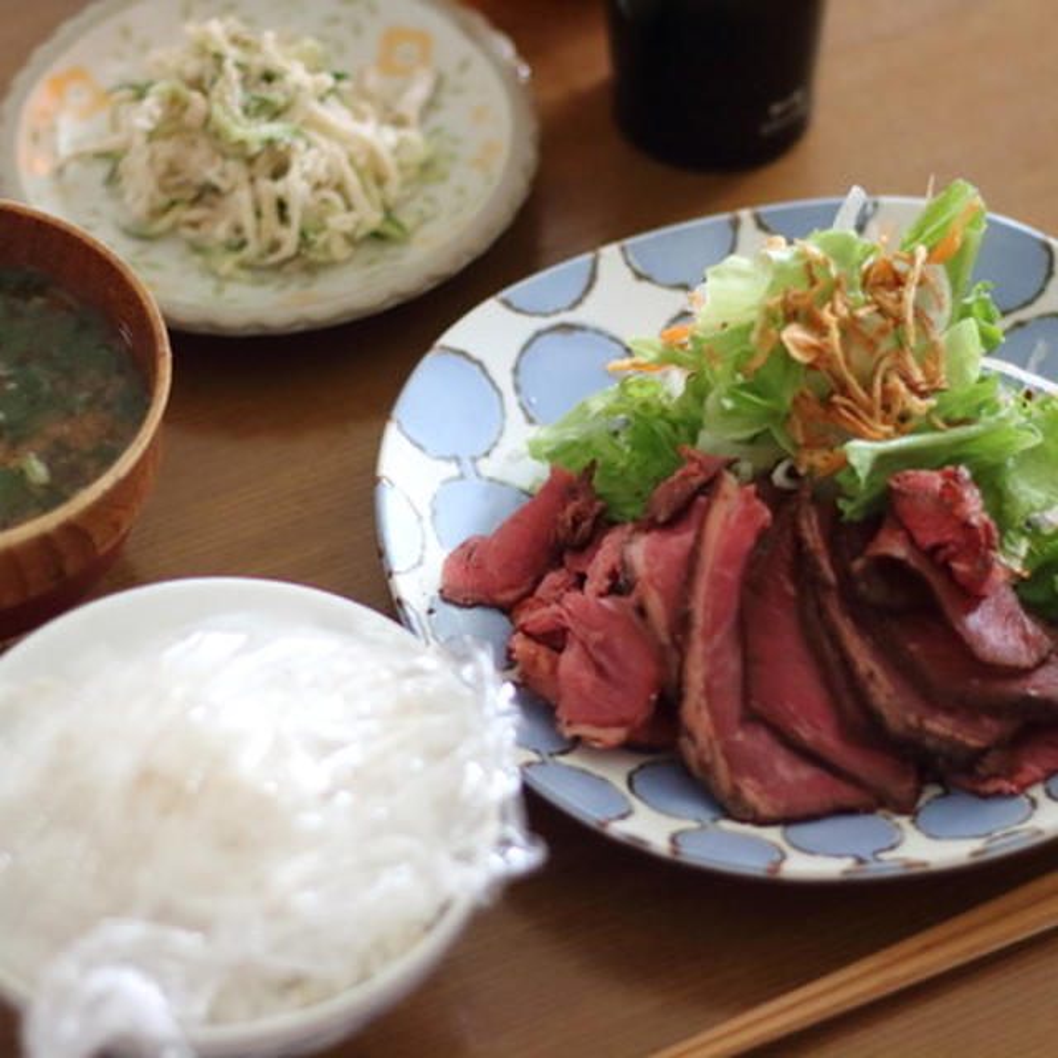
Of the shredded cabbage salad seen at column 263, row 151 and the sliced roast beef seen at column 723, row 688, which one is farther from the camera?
The shredded cabbage salad.
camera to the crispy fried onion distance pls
About 651 millimeters.
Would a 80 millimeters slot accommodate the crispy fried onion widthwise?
Yes.
